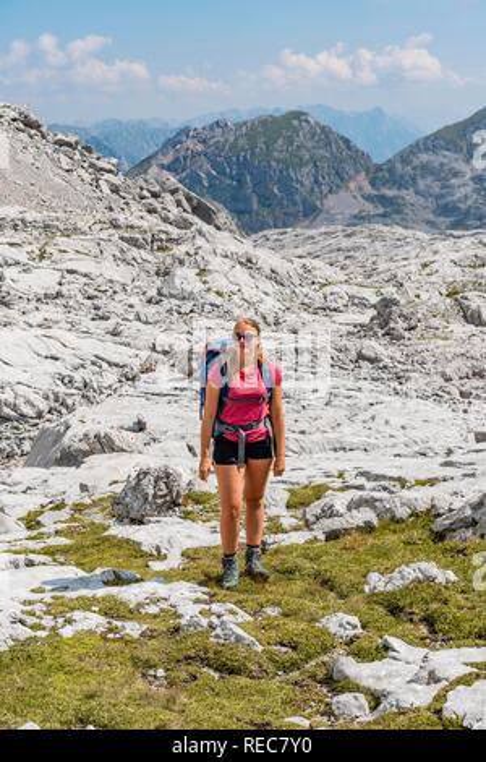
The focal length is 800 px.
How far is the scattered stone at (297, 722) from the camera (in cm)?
993.0
